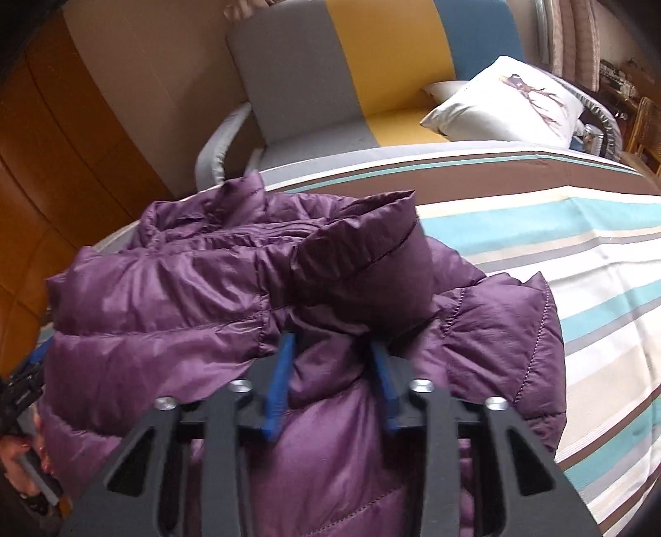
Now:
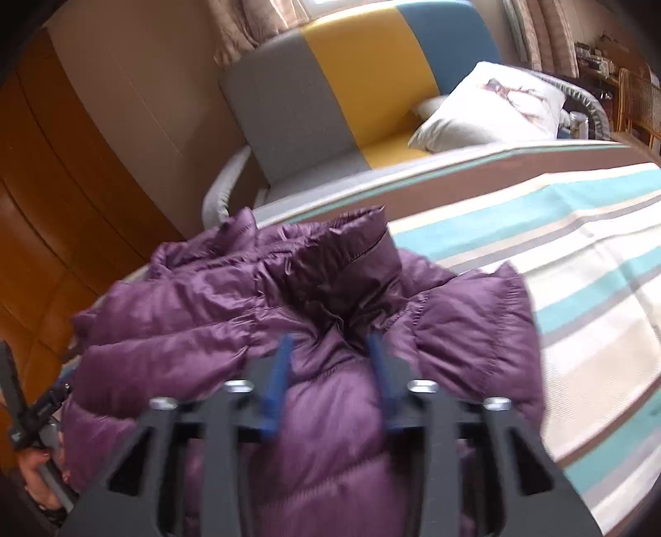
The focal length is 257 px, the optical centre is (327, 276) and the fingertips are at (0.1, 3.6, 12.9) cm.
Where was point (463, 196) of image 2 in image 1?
[489, 191]
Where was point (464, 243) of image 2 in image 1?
[489, 242]
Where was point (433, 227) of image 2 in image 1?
[459, 219]
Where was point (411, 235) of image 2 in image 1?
[436, 223]
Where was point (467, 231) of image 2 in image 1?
[492, 230]
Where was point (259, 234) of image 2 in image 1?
[270, 200]
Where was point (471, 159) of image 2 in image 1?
[496, 154]
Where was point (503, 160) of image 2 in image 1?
[529, 163]
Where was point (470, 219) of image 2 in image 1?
[496, 217]
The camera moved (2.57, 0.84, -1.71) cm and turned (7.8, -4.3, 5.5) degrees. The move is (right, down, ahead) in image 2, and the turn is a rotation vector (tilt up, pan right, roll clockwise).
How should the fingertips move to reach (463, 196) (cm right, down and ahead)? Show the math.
In image 1: (489, 191)
Lens distortion: too large to triangulate
Estimated depth ≈ 19.2 cm
Right of the camera ≈ 11.8 cm
Down from the camera ≈ -7.0 cm
From the fingertips = (right, down, depth) − fingertips = (11.8, -7.0, 19.2) − (0.1, 3.6, 12.9) = (11.7, -10.6, 6.3) cm
Between the fingers? no
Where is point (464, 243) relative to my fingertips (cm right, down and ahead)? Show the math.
In image 1: (489, 242)
Lens distortion: too large to triangulate
Estimated depth ≈ 16.4 cm
Right of the camera ≈ 9.8 cm
Down from the camera ≈ -2.3 cm
From the fingertips = (right, down, depth) − fingertips = (9.8, -2.3, 16.4) − (0.1, 3.6, 12.9) = (9.7, -5.9, 3.5) cm
Between the fingers? no
